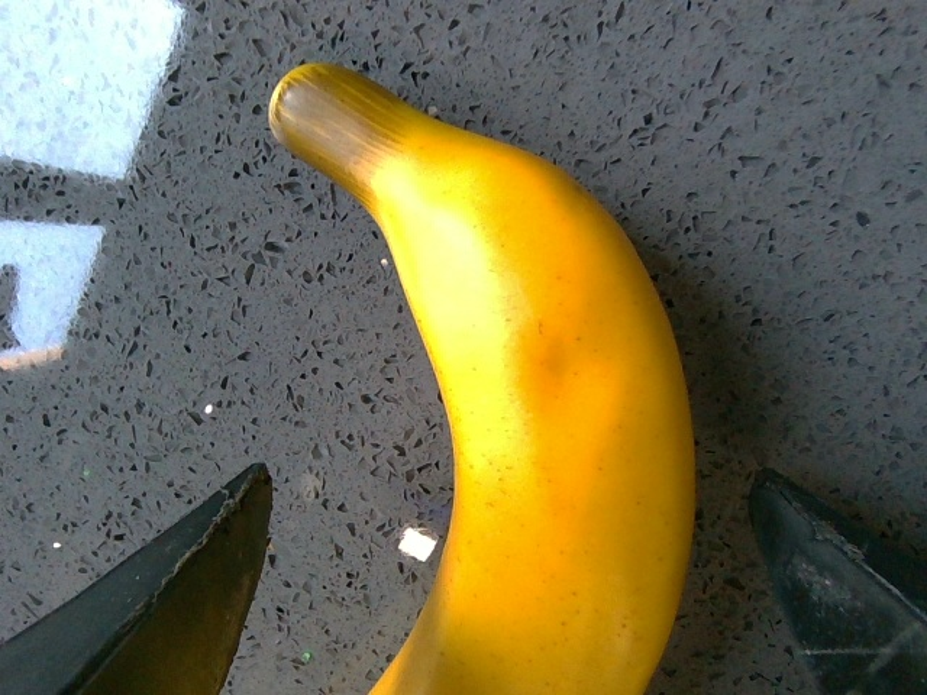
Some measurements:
> gripper-frame offset to the table banana (centimeters)? Tell me briefly.
Go 0.3 cm right, 3.4 cm up and 0.5 cm back.
